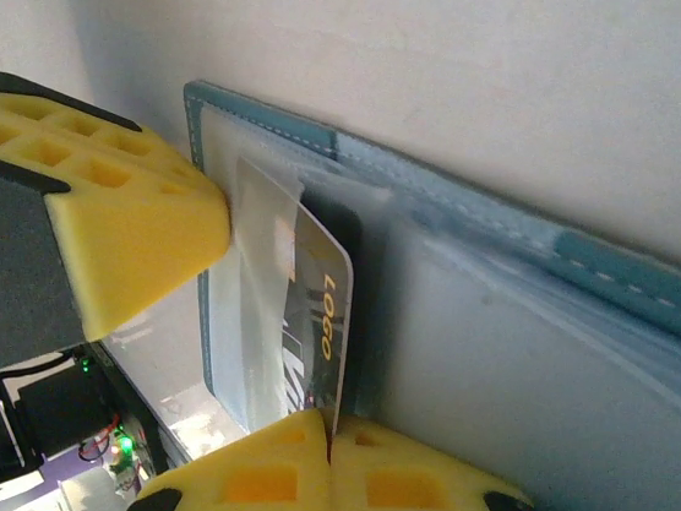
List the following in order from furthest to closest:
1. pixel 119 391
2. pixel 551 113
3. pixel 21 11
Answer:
pixel 119 391
pixel 21 11
pixel 551 113

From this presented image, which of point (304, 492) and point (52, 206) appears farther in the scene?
point (52, 206)

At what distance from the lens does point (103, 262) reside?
0.323 ft

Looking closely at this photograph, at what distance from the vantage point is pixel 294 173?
0.094 m

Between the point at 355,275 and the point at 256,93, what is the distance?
44mm

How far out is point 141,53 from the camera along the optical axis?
0.140 metres

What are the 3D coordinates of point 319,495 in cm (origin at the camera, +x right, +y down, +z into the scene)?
(-0.3, 3.1, 6.2)

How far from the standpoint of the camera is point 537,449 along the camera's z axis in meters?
0.073

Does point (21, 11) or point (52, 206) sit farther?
point (21, 11)

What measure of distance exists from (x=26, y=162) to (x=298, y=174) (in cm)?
5.4

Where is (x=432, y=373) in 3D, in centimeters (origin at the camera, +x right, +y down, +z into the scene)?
(1.6, 2.1, 8.4)

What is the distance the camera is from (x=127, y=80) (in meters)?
0.156

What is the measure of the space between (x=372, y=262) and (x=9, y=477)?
1.194 feet

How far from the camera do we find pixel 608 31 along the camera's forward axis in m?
0.050

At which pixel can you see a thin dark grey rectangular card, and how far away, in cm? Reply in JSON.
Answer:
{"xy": [327, 320], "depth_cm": 8.2}

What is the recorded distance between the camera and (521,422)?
0.073 m

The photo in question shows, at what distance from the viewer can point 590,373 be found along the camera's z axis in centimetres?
6.3
